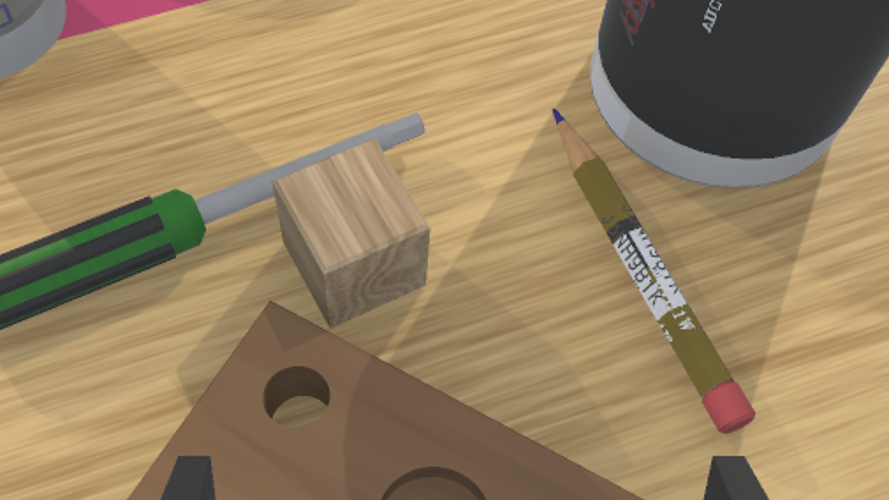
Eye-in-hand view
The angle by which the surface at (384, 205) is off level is 0°.
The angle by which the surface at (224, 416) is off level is 0°.
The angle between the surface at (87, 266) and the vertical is 37°.
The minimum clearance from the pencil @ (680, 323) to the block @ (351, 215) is 5.0 centimetres.
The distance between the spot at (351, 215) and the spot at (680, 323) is 8.7 centimetres.
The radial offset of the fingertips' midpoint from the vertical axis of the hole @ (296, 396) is 5.2 centimetres.
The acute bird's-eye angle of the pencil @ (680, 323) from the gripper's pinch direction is 68°.
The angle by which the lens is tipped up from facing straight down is 31°.
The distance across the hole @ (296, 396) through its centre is 1.6 centimetres.
